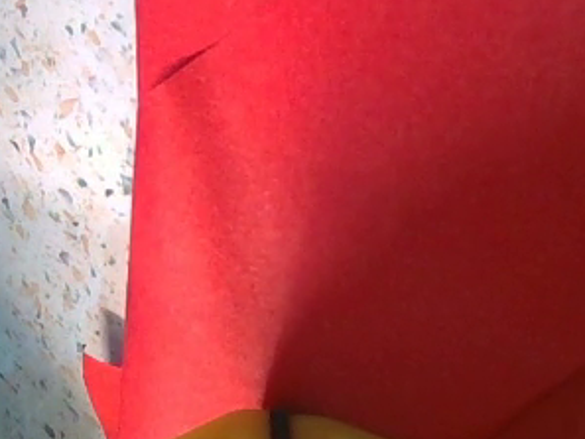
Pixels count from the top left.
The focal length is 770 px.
Please verify whether the lens is less than 5 centimeters from the point at (172, 388). Reply YES or NO.
NO
Please verify whether the lens is less than 14 centimeters from the point at (455, 12). Reply YES or NO.
YES
Please verify whether the lens is less than 8 centimeters from the point at (65, 221). Reply YES or NO.
NO
Please verify whether the lens is less than 3.1 centimeters from the point at (465, 394). Reply YES or NO.
NO
